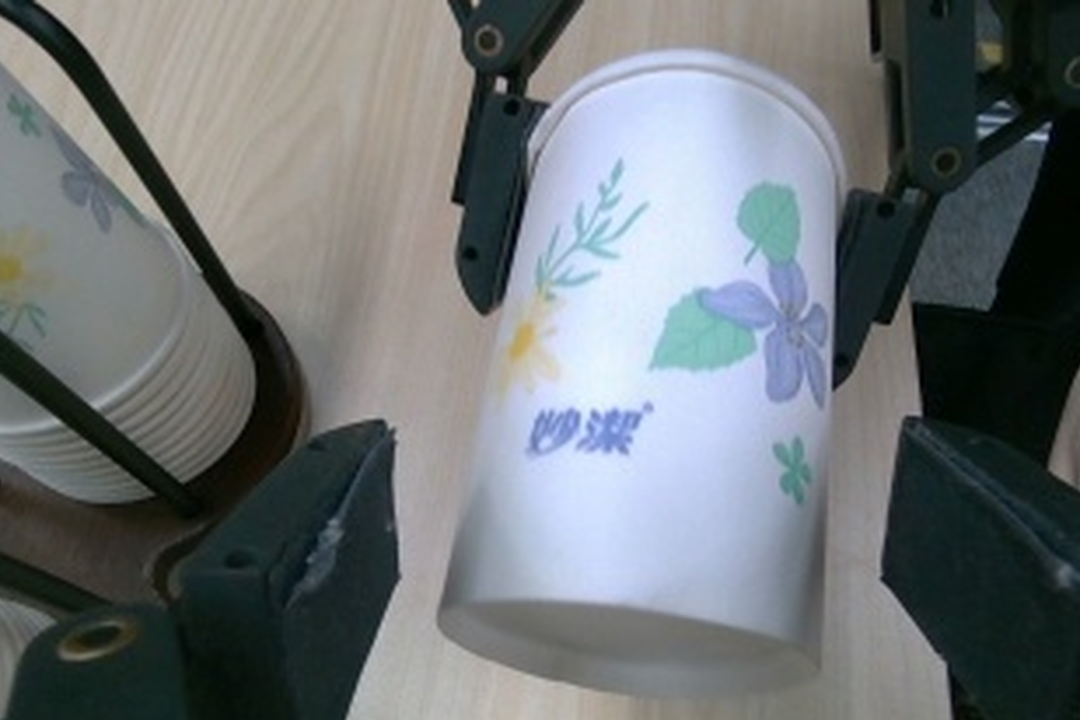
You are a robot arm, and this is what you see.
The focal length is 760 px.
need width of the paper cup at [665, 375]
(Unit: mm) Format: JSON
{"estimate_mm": 49}
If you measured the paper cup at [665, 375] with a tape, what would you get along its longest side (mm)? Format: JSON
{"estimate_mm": 96}
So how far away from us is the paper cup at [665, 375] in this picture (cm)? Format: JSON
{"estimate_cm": 9.6}
